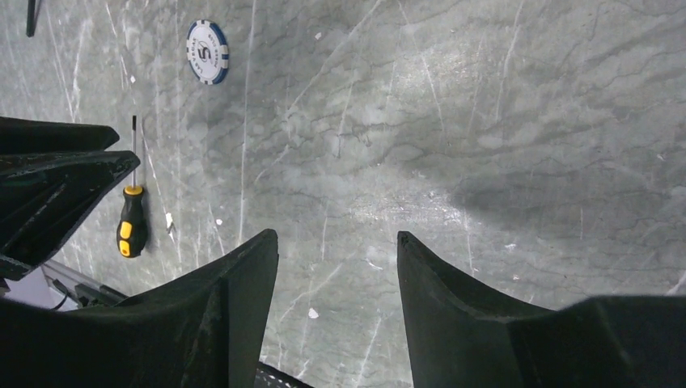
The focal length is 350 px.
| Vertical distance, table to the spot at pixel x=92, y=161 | 3.2 inches |
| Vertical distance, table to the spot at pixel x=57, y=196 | 3.9 inches |
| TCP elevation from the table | 1.9 inches |
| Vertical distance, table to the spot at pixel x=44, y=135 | 3.5 inches |
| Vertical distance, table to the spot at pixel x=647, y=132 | 0.0 inches |
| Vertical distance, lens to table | 6.1 inches |
